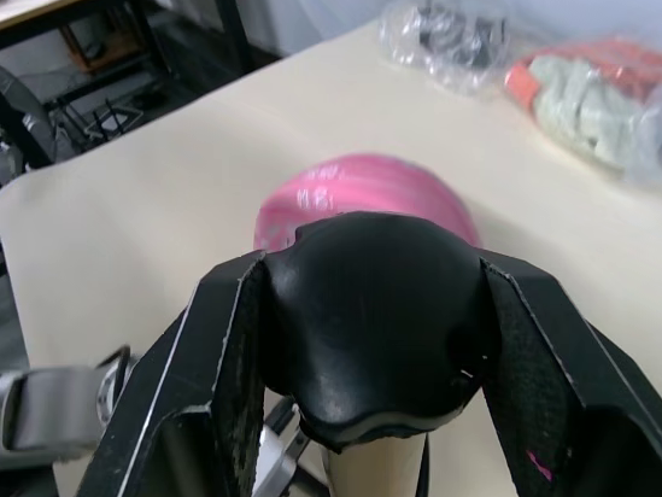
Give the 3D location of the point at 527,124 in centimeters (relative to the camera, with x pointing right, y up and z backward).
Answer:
(24.8, 15.6, -58.9)

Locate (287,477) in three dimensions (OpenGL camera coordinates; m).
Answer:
(-0.024, -0.129, -0.265)

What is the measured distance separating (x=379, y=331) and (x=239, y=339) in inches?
0.85

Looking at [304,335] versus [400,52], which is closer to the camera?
[304,335]

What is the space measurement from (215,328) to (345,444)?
0.027m

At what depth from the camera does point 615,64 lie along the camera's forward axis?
1.787 feet

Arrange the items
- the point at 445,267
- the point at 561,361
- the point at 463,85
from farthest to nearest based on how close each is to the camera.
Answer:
the point at 463,85 > the point at 445,267 > the point at 561,361

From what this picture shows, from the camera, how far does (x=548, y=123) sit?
0.546 metres

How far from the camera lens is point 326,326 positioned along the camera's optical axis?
0.076 m

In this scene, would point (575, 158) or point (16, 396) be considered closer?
point (16, 396)

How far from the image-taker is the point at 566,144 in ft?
1.759

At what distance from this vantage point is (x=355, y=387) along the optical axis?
7.0 cm

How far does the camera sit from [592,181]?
50.8 centimetres

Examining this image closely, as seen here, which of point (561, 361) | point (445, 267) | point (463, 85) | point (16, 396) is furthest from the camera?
point (463, 85)

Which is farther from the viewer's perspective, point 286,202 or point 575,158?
point 575,158

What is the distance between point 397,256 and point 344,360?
20 mm

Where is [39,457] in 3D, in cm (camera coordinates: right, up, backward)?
(-19.0, -13.6, -30.0)

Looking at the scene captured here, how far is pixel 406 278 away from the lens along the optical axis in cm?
7.9

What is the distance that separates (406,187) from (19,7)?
133.9 cm

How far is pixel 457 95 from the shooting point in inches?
25.84

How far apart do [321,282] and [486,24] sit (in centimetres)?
68.7

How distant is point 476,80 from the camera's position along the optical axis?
64.3cm

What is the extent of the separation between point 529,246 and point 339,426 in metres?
0.438
